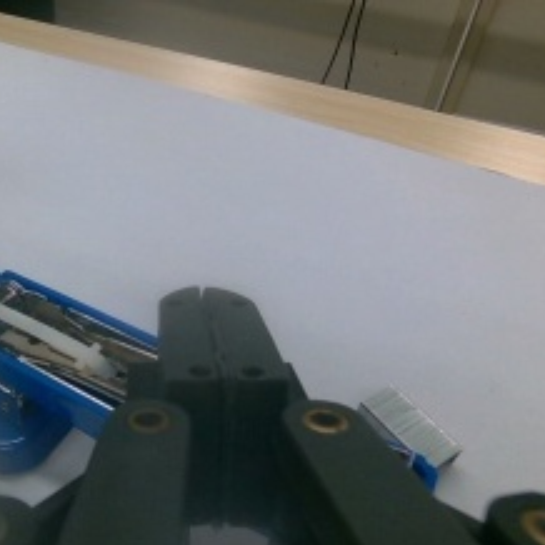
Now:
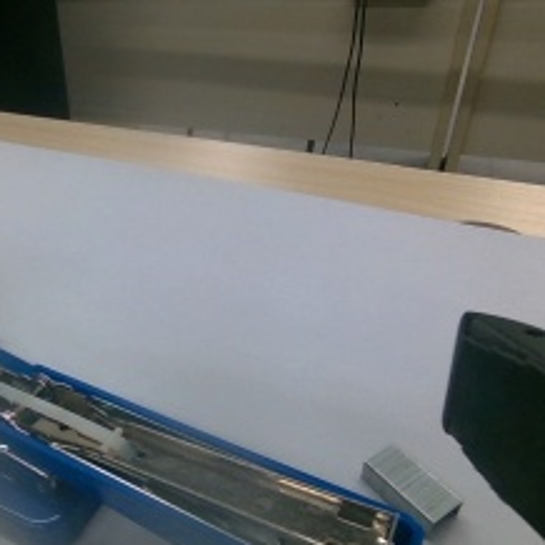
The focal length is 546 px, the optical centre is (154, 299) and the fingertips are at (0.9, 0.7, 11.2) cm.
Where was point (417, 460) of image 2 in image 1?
[416, 404]
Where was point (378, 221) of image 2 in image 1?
[383, 155]
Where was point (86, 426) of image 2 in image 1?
[60, 340]
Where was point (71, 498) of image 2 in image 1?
[38, 420]
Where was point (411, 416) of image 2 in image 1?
[409, 360]
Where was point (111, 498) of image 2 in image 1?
[82, 420]
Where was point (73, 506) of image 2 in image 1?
[40, 428]
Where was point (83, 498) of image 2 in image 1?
[52, 420]
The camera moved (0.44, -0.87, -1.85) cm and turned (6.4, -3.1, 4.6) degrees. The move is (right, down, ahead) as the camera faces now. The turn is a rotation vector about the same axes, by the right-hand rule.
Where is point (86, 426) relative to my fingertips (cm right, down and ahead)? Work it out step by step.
Same point in image 1: (60, 340)
Lens distortion: small
Corrected for the turn = (60, 340) rotated by (-6.4, 3.1, -4.6) degrees = (95, 408)
Shift in y = 408 - 426 = -18 px
Pixels from centre = 408 - 299 = 109 px
Depth = (focal length * move down - pixels from centre * move ahead) / shift = (546 * (-0.87) - 109 * (-1.85)) / (-18) = (-475.02 - (-201.65)) / (-18) = -273.37 / (-18) = 15.2 cm
Right of the camera = (x - centre x) * depth / focal length = (86 - 154) * 15.2 / 546 = -1.9 cm
Down from the camera = (y - centre y) * depth / focal length = (426 - 299) * 15.2 / 546 = 3.5 cm
Offset = (right, down, depth) - fingertips = (-1.9, 3.5, 15.2) - (0.9, 0.7, 11.2) = (-2.8, 2.8, 4.0) cm
Is that point where the fingertips would close? no
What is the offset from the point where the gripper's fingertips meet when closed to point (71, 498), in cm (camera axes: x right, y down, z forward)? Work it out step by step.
Same point in image 1: (38, 420)
Lens distortion: small
Corrected for the turn = (38, 420) rotated by (-6.4, 3.1, -4.6) degrees = (78, 492)
Shift in x = 78 - 71 = 7 px, too small to triangulate
Estimated depth ≈ 15.4 cm
Right of the camera = (x - centre x) * depth / focal length = (71 - 154) * 15.4 / 546 = -2.3 cm
Down from the camera = (y - centre y) * depth / focal length = (498 - 299) * 15.4 / 546 = 5.6 cm
Offset = (right, down, depth) - fingertips = (-2.3, 5.6, 15.4) - (0.9, 0.7, 11.2) = (-3.2, 4.9, 4.2) cm
Is that point where the fingertips would close? no
